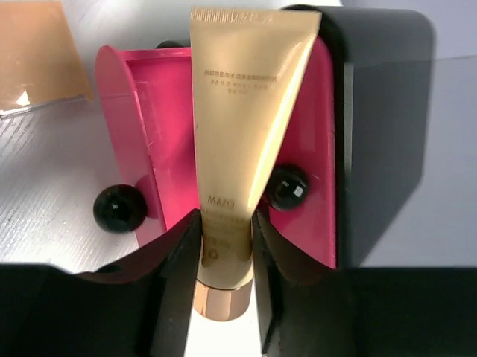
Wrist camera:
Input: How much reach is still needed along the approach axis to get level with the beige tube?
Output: Roughly 1.2 inches.
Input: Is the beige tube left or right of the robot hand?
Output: Confirmed: right.
